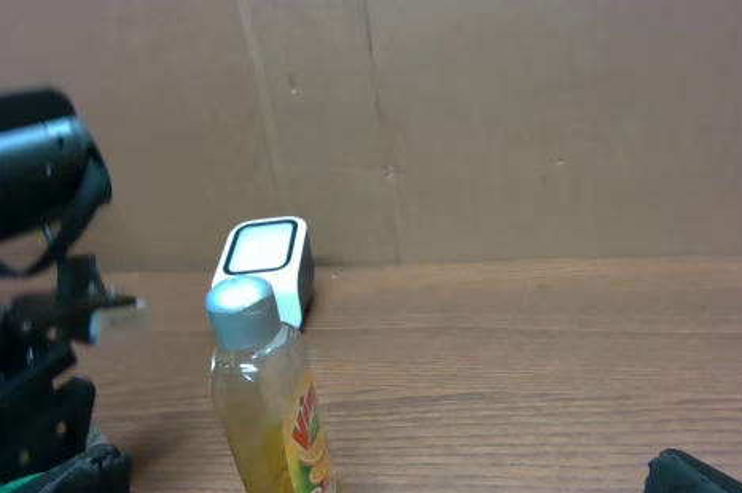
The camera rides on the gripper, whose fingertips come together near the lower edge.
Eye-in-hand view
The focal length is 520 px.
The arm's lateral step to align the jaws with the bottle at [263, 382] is sixty-five millimetres to the left.
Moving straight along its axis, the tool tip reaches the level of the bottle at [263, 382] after one hundred twenty-eight millimetres.
